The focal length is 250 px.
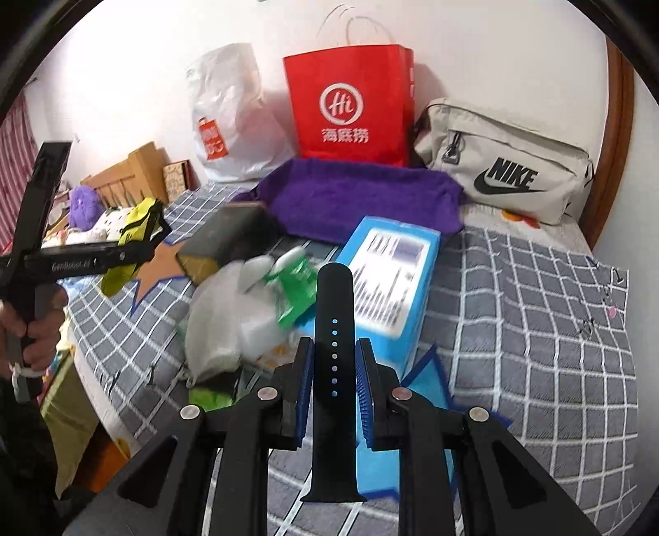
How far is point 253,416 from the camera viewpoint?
6.4cm

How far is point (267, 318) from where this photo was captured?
20.4 cm

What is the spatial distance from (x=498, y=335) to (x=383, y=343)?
12.9cm

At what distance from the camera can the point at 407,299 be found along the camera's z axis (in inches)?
7.66

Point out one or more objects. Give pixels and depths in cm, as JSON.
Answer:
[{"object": "grey checked bedspread", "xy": [536, 309], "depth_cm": 22.6}, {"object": "white plastic bag", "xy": [223, 326], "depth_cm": 19.1}, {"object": "grey Nike bag", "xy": [507, 165], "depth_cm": 31.9}, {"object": "black watch strap", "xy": [333, 351], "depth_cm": 11.6}, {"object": "dark box", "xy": [227, 243], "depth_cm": 26.9}, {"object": "blue box", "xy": [391, 280], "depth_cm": 20.9}]

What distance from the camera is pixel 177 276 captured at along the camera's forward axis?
0.33 metres

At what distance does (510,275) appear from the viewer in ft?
0.89

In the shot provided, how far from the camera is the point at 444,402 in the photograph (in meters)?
0.18

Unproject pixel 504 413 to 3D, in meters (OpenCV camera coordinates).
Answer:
(0.143, 0.112, 0.157)

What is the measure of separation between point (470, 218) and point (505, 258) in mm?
99

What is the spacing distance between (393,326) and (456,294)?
0.413ft

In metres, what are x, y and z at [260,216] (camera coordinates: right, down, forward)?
(-0.098, -0.085, 0.318)

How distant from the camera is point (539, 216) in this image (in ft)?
1.12

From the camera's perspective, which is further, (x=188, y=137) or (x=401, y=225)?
(x=188, y=137)

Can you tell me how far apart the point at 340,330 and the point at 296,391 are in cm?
4.9

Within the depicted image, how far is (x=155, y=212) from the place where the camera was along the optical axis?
20.6 centimetres

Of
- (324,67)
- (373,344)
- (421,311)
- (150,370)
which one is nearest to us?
(373,344)

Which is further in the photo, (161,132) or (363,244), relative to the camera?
(161,132)
